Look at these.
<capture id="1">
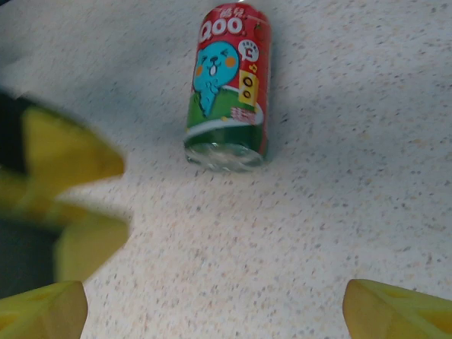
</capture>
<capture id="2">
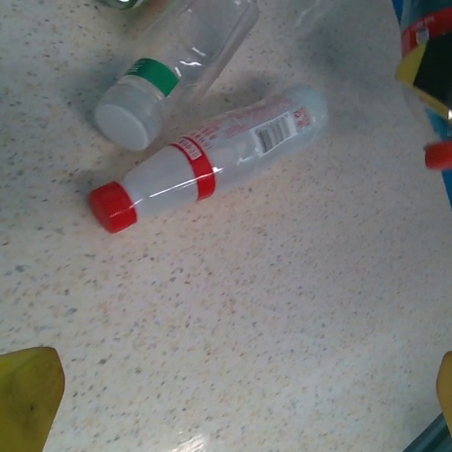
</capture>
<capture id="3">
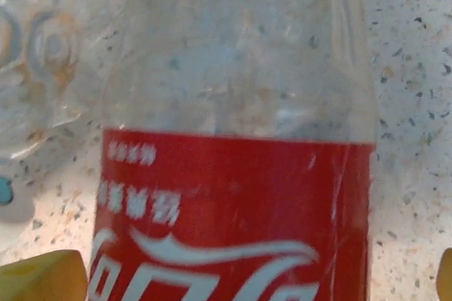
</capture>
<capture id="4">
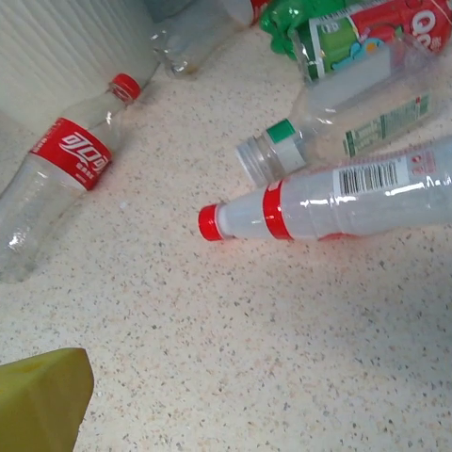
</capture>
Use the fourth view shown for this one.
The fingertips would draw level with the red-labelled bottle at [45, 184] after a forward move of 264 mm.
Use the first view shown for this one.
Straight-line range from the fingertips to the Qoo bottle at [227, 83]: 150 mm.
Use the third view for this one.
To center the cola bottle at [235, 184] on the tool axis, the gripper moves 4 mm to the left and 39 mm up.
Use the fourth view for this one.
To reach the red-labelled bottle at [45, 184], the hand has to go left.
